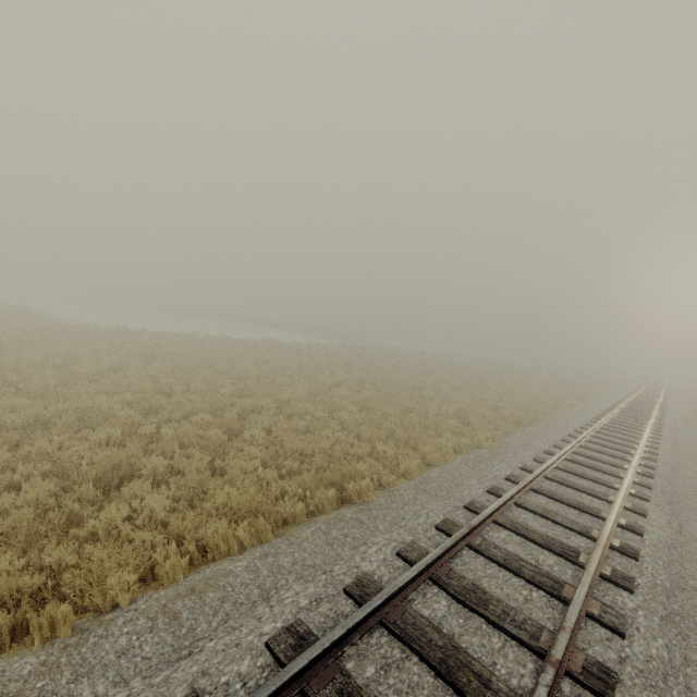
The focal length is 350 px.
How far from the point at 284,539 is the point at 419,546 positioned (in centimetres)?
200

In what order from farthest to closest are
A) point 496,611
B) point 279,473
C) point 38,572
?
point 279,473, point 38,572, point 496,611

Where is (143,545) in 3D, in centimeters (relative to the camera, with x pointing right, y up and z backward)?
(-293, -281, -498)

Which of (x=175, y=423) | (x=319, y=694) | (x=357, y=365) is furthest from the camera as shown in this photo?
(x=357, y=365)

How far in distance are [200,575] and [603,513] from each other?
293 inches

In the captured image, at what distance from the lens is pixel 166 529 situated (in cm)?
552

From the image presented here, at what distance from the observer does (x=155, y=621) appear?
3604 mm

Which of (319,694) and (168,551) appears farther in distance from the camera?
(168,551)

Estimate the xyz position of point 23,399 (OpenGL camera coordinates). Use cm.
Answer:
(-869, -135, -931)

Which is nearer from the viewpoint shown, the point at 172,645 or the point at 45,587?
the point at 172,645

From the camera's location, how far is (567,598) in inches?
177

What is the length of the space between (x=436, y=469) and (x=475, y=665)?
17.2 feet

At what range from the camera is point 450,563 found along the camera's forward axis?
16.2 feet

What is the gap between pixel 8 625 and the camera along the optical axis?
343 cm

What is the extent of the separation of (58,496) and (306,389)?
8.99m

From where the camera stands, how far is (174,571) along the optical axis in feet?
14.4

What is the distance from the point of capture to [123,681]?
3023 mm

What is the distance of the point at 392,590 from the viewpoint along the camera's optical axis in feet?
13.0

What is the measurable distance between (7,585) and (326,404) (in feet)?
32.7

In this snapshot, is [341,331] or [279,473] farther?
[341,331]

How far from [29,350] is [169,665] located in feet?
55.1

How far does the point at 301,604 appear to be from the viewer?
388 cm
